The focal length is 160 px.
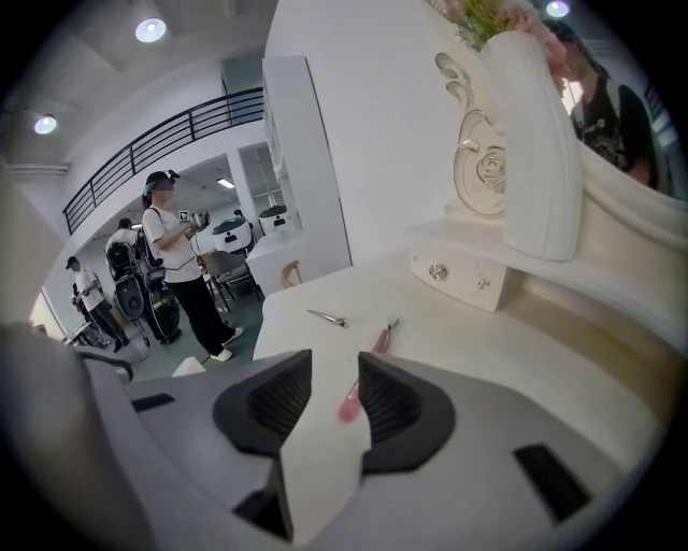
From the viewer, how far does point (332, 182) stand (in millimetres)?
833

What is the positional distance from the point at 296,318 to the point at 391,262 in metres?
0.25

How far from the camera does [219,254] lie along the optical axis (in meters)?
1.73

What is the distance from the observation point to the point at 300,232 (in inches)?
46.79

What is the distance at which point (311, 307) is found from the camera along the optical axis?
28.6 cm

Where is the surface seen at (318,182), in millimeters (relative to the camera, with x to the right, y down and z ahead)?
(-106, -503, 810)

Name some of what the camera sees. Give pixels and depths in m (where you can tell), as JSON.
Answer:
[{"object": "white table", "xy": [484, 361]}, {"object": "metal clip", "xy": [331, 319], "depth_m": 0.240}, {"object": "pink stick", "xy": [348, 406], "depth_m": 0.125}]

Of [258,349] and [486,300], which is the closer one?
[486,300]

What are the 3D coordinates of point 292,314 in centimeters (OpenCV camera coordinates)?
(-8.0, 7.0, 27.7)

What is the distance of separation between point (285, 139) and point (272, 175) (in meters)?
3.06

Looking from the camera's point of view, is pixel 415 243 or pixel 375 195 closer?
pixel 415 243

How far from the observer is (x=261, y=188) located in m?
3.14

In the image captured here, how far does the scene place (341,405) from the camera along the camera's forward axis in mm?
128

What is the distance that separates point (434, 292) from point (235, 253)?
94.66 inches

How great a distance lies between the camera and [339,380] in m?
0.15

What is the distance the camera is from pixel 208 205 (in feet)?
9.96

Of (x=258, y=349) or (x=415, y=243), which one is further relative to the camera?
(x=415, y=243)

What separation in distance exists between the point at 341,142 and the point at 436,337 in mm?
824
